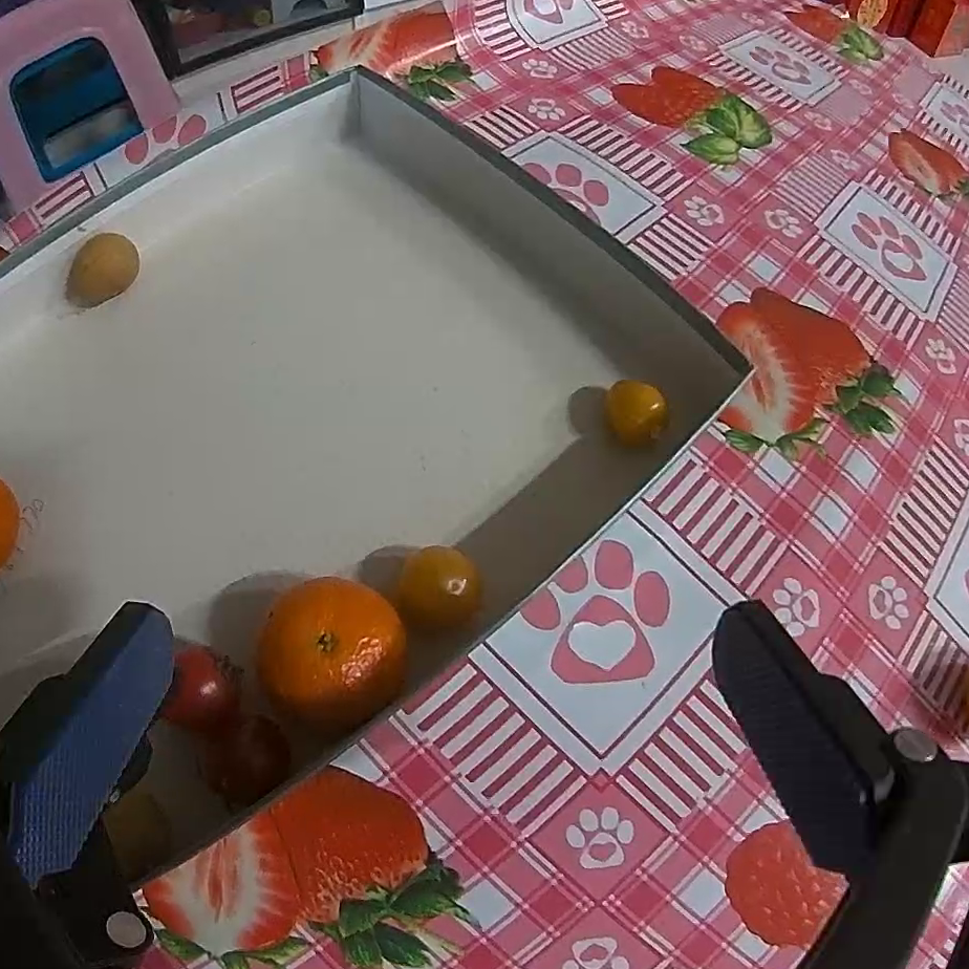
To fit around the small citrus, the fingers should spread 0.022m.
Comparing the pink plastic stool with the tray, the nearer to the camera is the tray.
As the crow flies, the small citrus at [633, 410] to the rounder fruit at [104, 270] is 0.200m.
